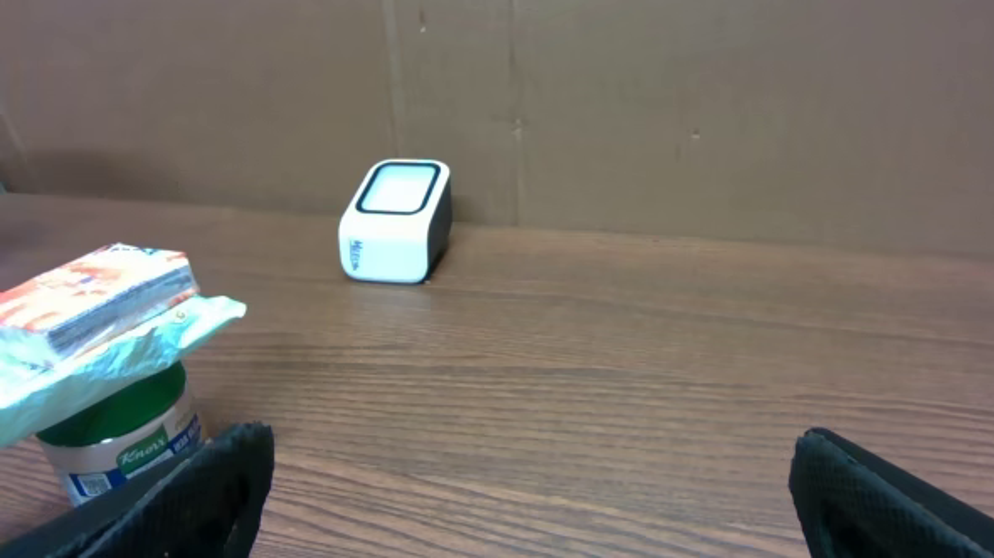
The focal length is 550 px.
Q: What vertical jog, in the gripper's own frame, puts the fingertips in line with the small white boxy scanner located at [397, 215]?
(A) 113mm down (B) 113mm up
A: A
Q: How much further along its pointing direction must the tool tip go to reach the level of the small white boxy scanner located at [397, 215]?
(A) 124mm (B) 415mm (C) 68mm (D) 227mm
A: B
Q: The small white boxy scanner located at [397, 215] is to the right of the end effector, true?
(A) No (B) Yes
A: A
